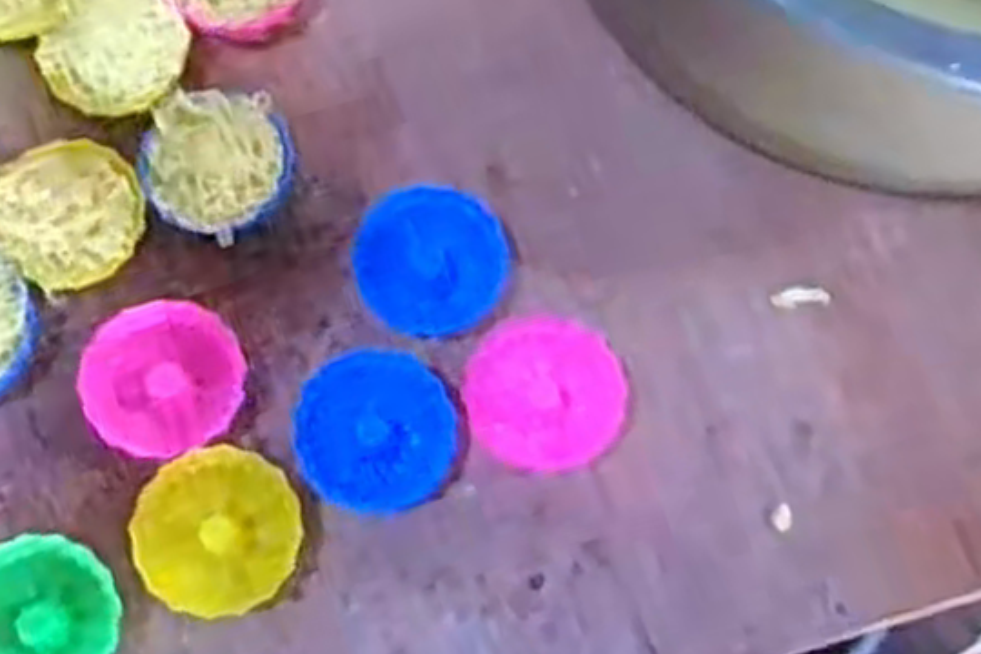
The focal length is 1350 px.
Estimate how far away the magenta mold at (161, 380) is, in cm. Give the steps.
Edges: (76, 380), (247, 380)
Actual size ≈ 6.8 cm
Size in pixels = 247 − 76 = 171 px
Distance from the camera = focal length × actual size ÷ size in pixels = 1350 × 6.8 ÷ 171 = 53.7 cm
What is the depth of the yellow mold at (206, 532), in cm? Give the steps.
Edges: (126, 532), (307, 532)
Actual size ≈ 6.9 cm
Size in pixels = 307 − 126 = 181 px
Distance from the camera = focal length × actual size ÷ size in pixels = 1350 × 6.9 ÷ 181 = 51.5 cm
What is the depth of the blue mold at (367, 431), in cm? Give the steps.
Edges: (292, 431), (463, 431)
Actual size ≈ 6.7 cm
Size in pixels = 463 − 292 = 171 px
Distance from the camera = focal length × actual size ÷ size in pixels = 1350 × 6.7 ÷ 171 = 52.9 cm
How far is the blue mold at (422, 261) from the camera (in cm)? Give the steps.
Edges: (350, 261), (514, 261)
Actual size ≈ 6.9 cm
Size in pixels = 514 − 350 = 164 px
Distance from the camera = focal length × actual size ÷ size in pixels = 1350 × 6.9 ÷ 164 = 56.8 cm
